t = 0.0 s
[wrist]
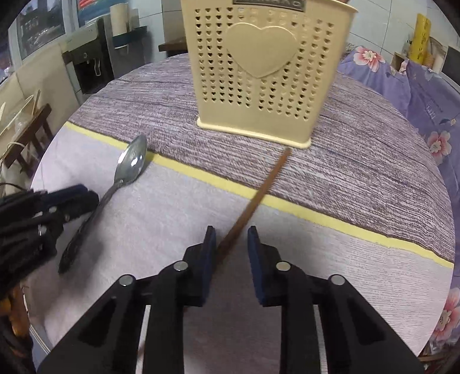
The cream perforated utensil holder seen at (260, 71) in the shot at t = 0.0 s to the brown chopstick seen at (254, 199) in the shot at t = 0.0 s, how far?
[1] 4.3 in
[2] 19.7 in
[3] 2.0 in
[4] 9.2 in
[1] 4.3 in
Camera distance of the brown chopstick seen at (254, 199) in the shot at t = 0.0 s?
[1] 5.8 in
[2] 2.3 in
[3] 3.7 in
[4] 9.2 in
[1] 5.8 in
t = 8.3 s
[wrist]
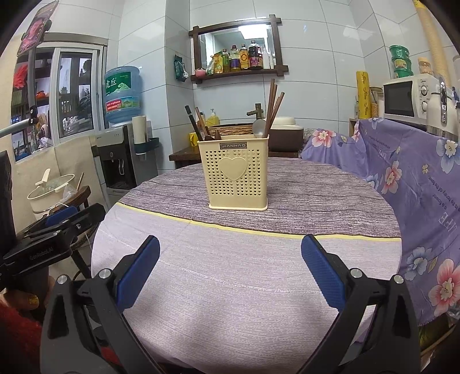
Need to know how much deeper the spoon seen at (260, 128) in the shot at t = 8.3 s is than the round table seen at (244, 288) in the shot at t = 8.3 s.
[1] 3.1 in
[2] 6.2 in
[2] 6.2 in
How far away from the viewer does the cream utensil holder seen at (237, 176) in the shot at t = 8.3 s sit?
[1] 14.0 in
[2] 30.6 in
[1] 14.0 in
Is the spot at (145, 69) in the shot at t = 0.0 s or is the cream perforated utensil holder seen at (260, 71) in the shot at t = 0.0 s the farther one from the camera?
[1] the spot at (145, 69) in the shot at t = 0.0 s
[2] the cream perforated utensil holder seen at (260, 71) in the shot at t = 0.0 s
[1] the spot at (145, 69) in the shot at t = 0.0 s
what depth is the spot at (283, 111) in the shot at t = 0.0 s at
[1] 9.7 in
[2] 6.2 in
[2] 6.2 in
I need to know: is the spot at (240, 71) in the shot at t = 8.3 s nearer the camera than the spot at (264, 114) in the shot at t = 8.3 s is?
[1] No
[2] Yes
[2] Yes
